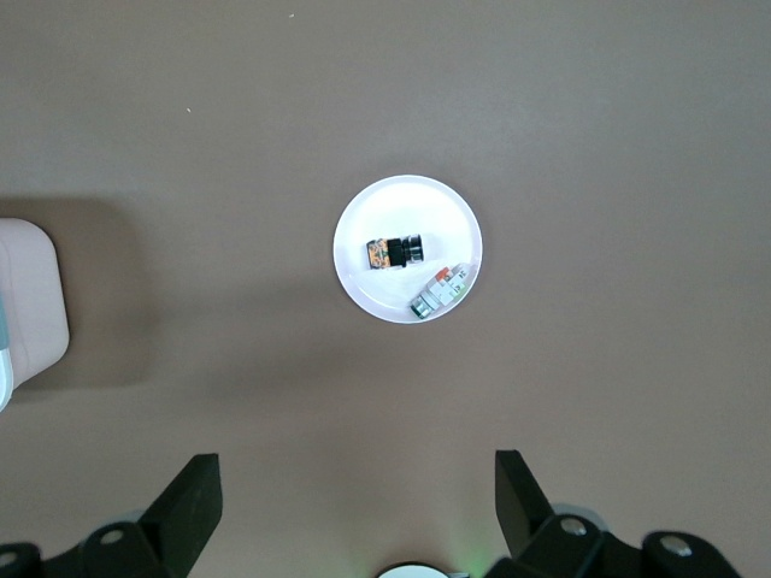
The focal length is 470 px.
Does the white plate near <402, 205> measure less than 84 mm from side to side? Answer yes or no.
no
